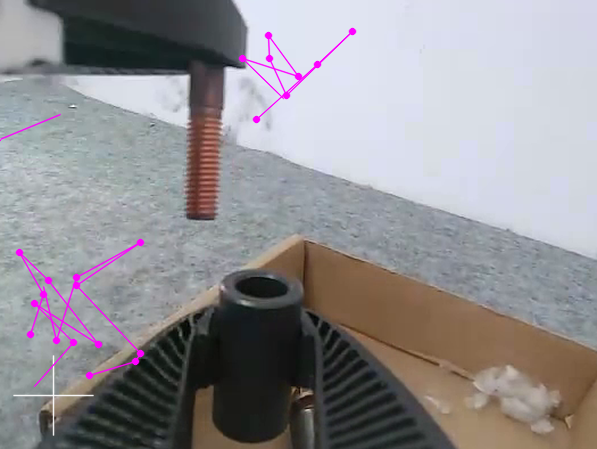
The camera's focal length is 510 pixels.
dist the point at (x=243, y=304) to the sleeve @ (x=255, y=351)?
11 mm
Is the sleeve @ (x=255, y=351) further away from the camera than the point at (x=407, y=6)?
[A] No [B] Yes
[A]
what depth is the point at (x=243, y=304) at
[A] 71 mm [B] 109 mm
[B]
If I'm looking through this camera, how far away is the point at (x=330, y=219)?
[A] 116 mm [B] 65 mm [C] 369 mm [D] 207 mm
[C]
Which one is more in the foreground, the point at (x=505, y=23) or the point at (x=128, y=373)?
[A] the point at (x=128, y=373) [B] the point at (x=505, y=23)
[A]
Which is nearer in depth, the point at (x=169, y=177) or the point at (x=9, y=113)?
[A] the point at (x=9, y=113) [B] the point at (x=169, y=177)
[B]
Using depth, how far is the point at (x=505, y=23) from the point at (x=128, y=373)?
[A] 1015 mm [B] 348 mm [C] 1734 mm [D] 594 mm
[B]
